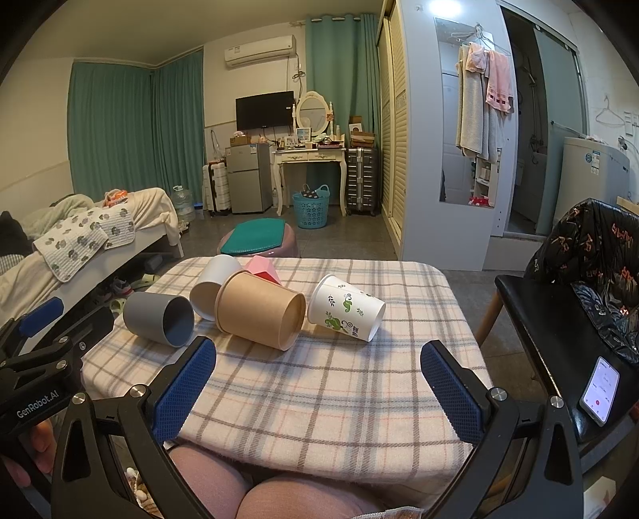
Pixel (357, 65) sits 81.3 inches from the camera.
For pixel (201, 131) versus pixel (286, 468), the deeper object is pixel (201, 131).
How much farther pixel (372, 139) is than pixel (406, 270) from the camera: 67.0 inches.
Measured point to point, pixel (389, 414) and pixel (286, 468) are 4.4 inches apart.
